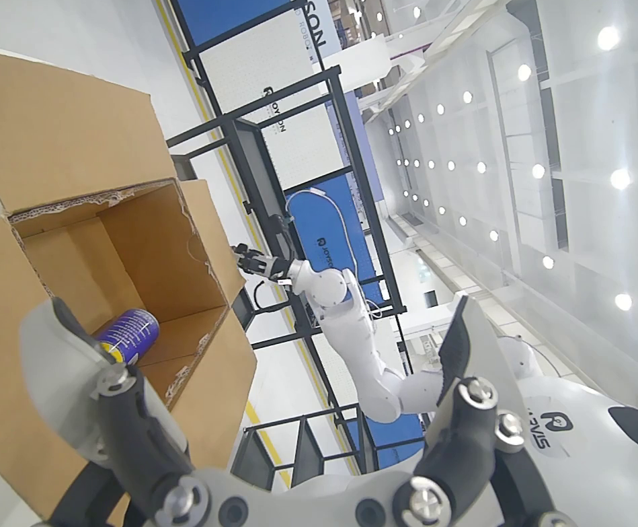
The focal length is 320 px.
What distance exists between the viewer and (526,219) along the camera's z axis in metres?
5.079

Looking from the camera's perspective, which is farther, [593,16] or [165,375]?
[593,16]

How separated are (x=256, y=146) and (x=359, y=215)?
2088 millimetres

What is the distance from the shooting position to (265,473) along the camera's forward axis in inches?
71.41

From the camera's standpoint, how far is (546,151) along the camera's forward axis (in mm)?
4515

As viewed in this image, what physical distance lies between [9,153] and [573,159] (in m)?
5.474

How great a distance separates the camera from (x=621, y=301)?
164.26 inches

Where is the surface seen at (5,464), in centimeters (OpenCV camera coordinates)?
(-16.7, 10.6, 14.4)

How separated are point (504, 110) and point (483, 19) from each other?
1.241m

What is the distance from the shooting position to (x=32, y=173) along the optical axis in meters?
0.246

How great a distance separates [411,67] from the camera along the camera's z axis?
5.294 metres

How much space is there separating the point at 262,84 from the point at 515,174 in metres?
4.072

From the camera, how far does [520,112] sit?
182.41 inches

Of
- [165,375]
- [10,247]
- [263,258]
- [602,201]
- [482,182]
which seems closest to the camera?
[10,247]

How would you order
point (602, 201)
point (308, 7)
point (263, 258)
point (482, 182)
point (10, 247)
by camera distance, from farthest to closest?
point (482, 182) > point (602, 201) > point (308, 7) > point (263, 258) > point (10, 247)

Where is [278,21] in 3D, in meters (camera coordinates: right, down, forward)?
(-0.338, -2.036, 2.754)

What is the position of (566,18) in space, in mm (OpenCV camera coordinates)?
(2842, -2815, 3704)

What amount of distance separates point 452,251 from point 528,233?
1511 mm

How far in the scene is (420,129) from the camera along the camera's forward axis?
6.373 metres

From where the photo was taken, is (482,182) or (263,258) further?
(482,182)

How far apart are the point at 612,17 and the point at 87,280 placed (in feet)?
16.789

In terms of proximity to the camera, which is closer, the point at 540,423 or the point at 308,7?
the point at 540,423

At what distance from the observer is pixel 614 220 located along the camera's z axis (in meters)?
4.000
